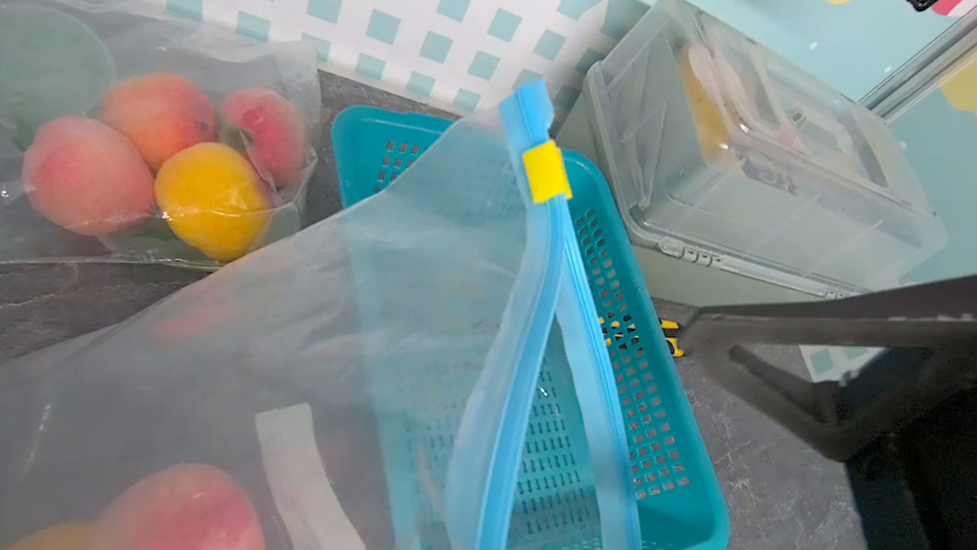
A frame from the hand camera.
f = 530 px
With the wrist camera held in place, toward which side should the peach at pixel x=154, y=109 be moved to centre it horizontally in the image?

right

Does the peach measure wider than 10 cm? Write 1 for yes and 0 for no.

0

